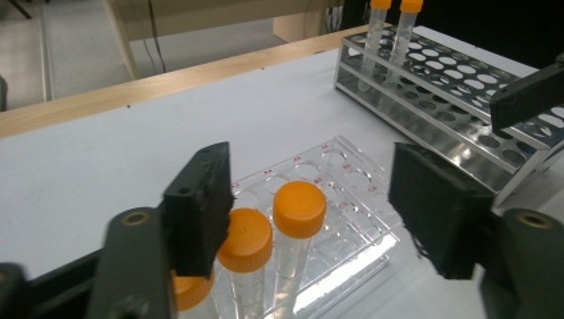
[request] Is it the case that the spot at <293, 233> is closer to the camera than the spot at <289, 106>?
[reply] Yes
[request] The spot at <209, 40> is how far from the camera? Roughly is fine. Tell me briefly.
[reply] It's 86 in away.
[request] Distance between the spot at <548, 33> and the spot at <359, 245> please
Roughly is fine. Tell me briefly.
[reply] approx 45 in
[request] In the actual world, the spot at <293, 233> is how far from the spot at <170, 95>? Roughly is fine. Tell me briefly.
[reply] Somewhere around 13 in.
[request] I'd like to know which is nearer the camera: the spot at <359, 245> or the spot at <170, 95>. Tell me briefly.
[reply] The spot at <359, 245> is in front.
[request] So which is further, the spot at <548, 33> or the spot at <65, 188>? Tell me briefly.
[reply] The spot at <548, 33> sits farther back.
